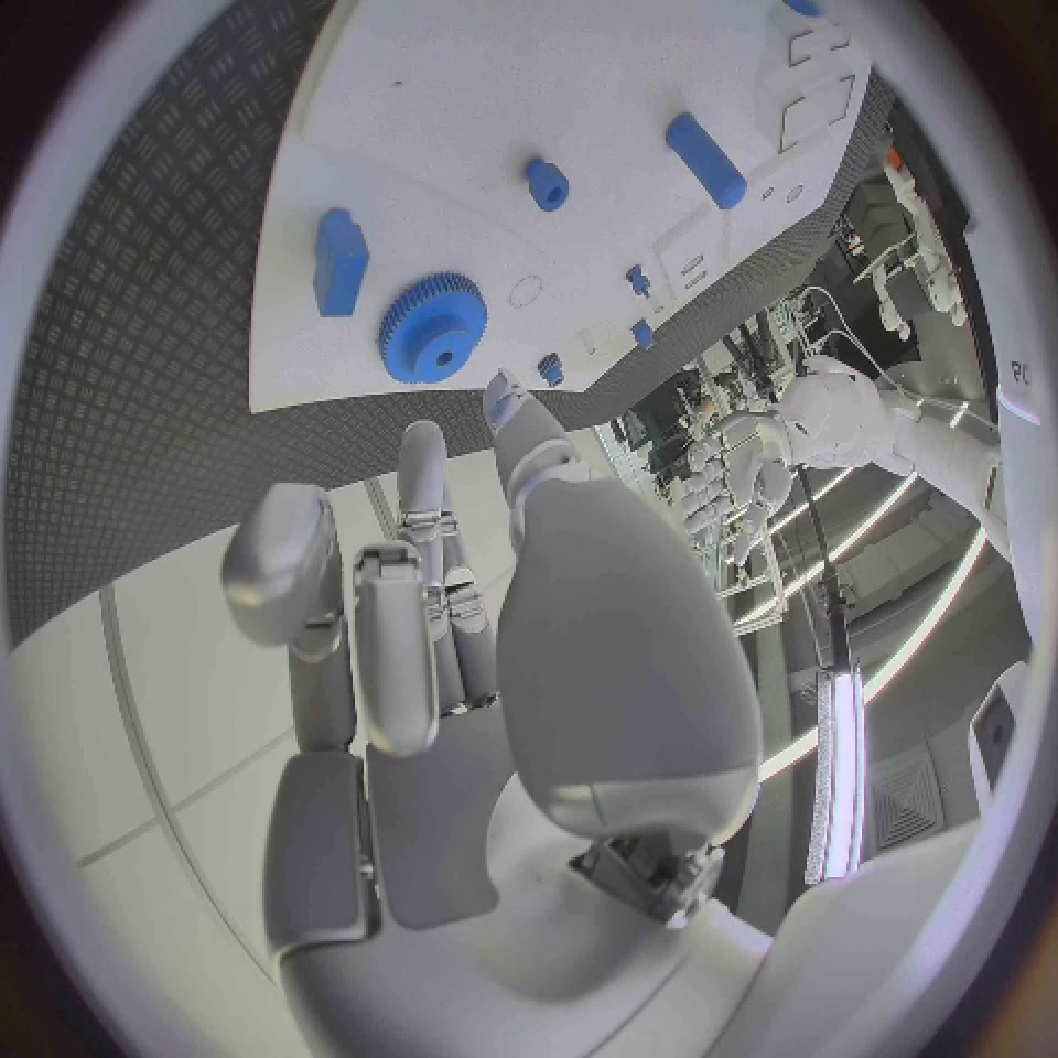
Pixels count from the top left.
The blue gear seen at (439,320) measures two inches across.
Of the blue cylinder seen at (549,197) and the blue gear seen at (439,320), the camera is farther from the blue gear.
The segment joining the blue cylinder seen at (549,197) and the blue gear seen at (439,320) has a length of three inches.
